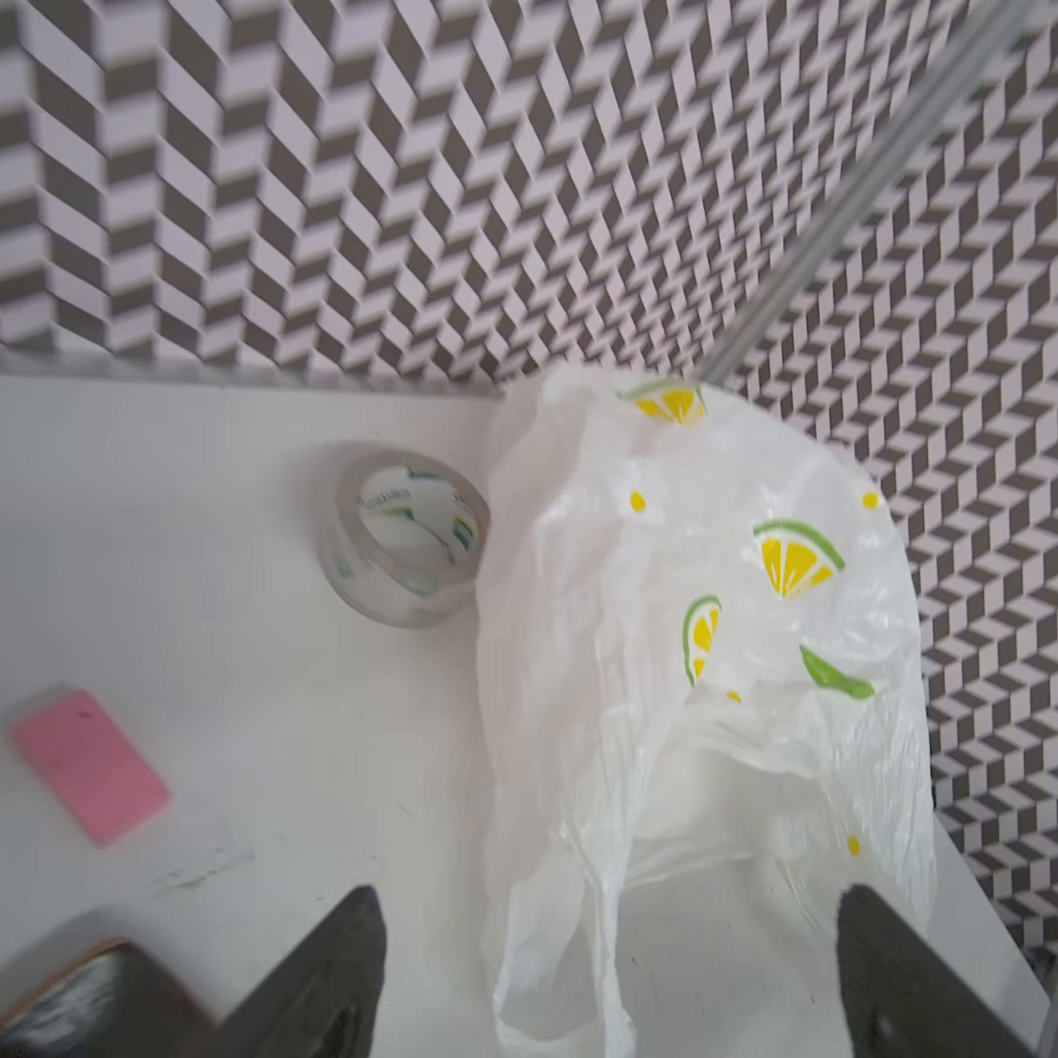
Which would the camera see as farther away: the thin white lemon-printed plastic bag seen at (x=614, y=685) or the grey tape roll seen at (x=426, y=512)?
The grey tape roll
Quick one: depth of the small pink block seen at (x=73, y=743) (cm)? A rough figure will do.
26 cm
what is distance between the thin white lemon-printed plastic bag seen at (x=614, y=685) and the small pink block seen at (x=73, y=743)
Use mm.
240 mm
